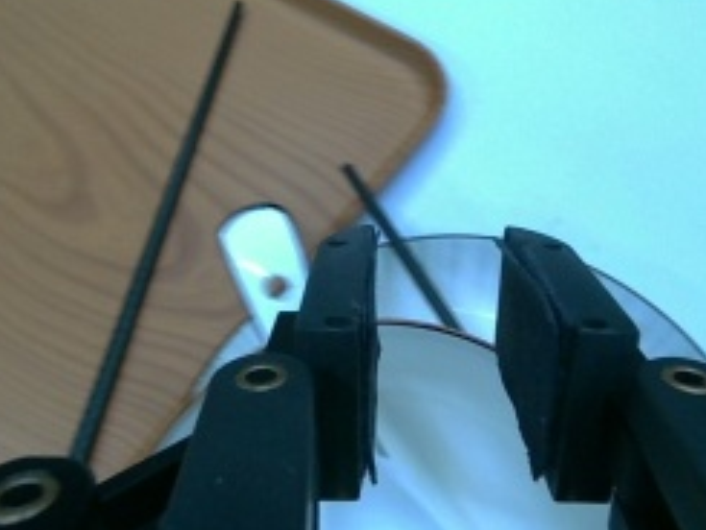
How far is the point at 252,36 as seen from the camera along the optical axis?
0.965 ft

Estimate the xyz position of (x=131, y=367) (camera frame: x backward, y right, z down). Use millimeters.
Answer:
(-226, -78, 36)

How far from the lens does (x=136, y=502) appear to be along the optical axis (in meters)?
0.065

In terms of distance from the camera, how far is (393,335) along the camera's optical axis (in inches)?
6.01

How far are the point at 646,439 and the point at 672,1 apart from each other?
305mm

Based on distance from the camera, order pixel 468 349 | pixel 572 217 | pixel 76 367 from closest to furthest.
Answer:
pixel 468 349 → pixel 76 367 → pixel 572 217

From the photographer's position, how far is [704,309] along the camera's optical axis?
228mm

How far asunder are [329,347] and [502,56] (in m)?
0.248

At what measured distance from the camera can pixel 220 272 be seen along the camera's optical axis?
241mm

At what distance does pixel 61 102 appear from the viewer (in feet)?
0.921

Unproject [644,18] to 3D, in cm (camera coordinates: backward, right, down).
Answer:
(-29.5, 14.2, -12.0)

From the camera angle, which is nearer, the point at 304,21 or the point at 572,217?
the point at 572,217

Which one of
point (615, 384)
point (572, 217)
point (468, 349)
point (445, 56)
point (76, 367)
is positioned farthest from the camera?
point (445, 56)

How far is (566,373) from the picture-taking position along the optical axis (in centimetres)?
7.4

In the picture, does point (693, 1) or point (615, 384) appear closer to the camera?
point (615, 384)

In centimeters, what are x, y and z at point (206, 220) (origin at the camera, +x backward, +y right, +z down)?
(-25.2, -5.8, -1.8)

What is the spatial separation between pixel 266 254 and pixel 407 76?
0.162 m

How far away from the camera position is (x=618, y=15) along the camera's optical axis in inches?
11.64

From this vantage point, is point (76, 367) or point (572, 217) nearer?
point (76, 367)

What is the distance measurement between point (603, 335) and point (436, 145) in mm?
203

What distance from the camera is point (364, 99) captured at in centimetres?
27.5

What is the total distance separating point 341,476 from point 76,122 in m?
0.246

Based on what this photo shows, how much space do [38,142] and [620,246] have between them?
9.63 inches
